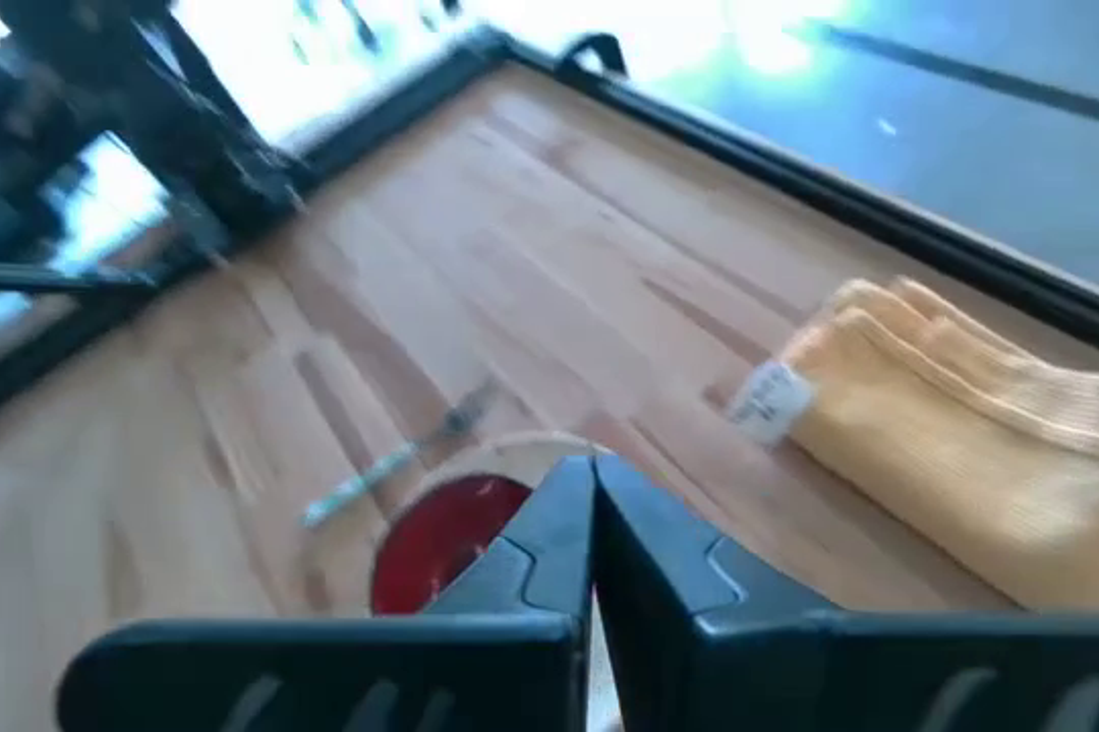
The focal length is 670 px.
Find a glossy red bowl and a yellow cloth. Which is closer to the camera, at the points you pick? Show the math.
Glossy red bowl: pixel (442, 535), depth ≈ 39.3 cm
Yellow cloth: pixel (1034, 495), depth ≈ 33.0 cm
Comparison: 33.0 < 39.3
Closer: yellow cloth
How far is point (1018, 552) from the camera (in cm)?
32.2
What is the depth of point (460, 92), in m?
0.81
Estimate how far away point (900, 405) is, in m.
0.38
